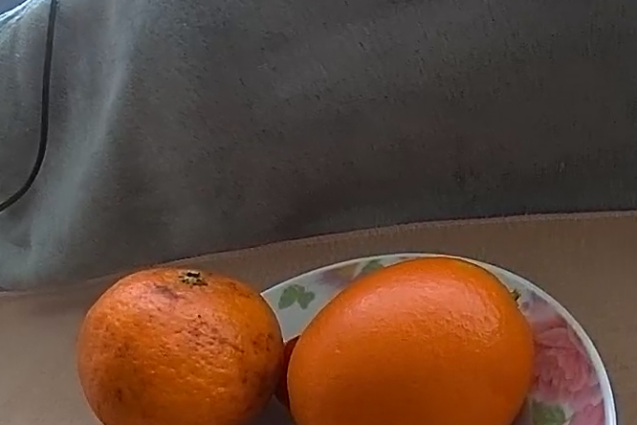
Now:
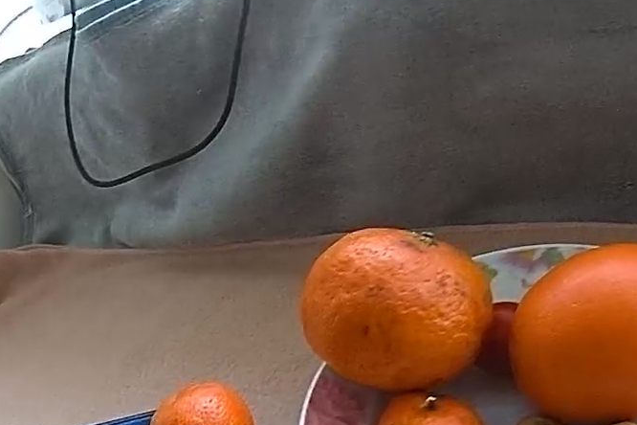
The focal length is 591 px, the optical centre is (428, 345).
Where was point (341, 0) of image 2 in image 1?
[129, 14]
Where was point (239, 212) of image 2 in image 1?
[81, 249]
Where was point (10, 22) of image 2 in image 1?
out of view
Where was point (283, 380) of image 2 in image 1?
out of view
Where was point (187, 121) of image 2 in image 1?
[23, 160]
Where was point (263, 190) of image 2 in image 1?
[94, 224]
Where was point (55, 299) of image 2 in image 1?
out of view
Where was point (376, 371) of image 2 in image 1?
out of view
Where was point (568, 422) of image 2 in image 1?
out of view
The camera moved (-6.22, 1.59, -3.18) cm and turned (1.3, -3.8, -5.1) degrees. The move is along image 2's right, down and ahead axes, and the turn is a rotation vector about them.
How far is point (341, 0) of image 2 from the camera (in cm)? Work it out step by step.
Same point in image 1: (129, 14)
Lens distortion: too large to triangulate
Depth by eye ≈ 24.9 cm
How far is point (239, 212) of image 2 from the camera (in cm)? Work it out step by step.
Same point in image 1: (81, 249)
Lens distortion: too large to triangulate
Depth by eye ≈ 35.2 cm
